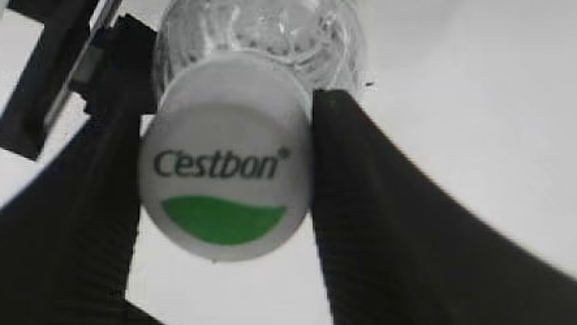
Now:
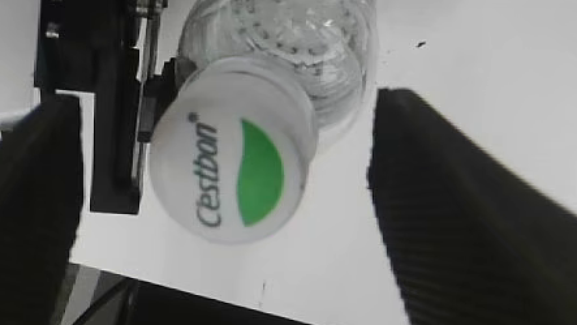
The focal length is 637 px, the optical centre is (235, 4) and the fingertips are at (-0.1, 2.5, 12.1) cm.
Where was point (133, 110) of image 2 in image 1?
[74, 53]
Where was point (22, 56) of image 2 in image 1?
out of view
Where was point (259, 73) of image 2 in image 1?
[282, 86]
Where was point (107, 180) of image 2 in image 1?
[19, 117]
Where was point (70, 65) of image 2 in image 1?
out of view
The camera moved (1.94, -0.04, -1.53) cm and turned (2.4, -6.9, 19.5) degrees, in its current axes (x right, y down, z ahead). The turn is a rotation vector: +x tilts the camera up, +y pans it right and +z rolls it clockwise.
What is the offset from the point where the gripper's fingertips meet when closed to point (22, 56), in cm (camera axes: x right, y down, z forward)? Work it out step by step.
Match in image 1: out of view, so can't triangulate
Depth by eye ≈ 14.5 cm
Right of the camera = (x − centre x) × depth ÷ focal length = (22 − 235) × 14.5 ÷ 637 = -4.8 cm
Down from the camera = (y − centre y) × depth ÷ focal length = (56 − 4) × 14.5 ÷ 637 = 1.2 cm
From the fingertips = (right, down, depth) − fingertips = (-4.8, 1.2, 14.5) − (-0.1, 2.5, 12.1) = (-4.7, -1.3, 2.4) cm
Between the fingers? no
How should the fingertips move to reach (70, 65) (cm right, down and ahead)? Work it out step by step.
Match in image 1: out of view, so can't triangulate
Depth by eye ≈ 20.3 cm
Right of the camera = (x − centre x) × depth ÷ focal length = (70 − 235) × 20.3 ÷ 637 = -5.3 cm
Down from the camera = (y − centre y) × depth ÷ focal length = (65 − 4) × 20.3 ÷ 637 = 1.9 cm
From the fingertips = (right, down, depth) − fingertips = (-5.3, 1.9, 20.3) − (-0.1, 2.5, 12.1) = (-5.2, -0.6, 8.2) cm
Between the fingers? no
